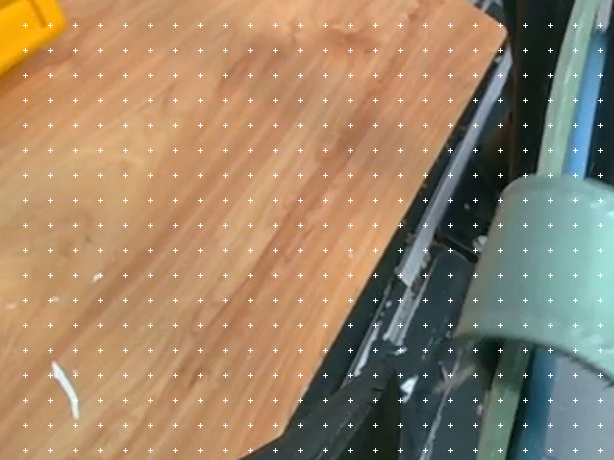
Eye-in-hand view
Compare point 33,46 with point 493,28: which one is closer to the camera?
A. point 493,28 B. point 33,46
B. point 33,46
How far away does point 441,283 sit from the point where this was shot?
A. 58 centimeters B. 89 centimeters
A. 58 centimeters
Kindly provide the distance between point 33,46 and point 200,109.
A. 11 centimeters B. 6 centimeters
A. 11 centimeters
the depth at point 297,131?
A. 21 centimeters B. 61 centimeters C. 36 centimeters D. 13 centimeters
B. 61 centimeters
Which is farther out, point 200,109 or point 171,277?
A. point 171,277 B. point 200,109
B. point 200,109
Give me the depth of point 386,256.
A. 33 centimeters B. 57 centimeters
B. 57 centimeters
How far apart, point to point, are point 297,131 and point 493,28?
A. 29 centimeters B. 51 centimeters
A. 29 centimeters
